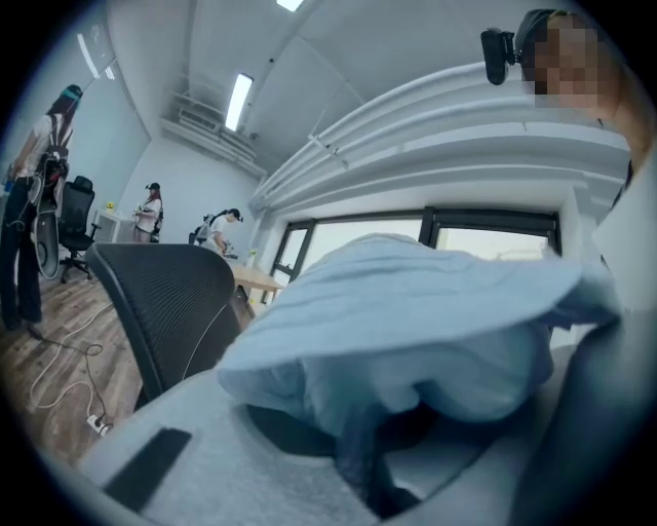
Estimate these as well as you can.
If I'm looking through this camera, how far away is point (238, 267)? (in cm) About 194.5 cm.
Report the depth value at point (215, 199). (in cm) Approximately 282.1 cm.
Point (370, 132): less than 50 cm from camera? No.
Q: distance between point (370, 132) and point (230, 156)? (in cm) I get 339.5 cm.
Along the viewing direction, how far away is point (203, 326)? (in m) Approximately 0.224 m.
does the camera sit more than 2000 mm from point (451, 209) No.
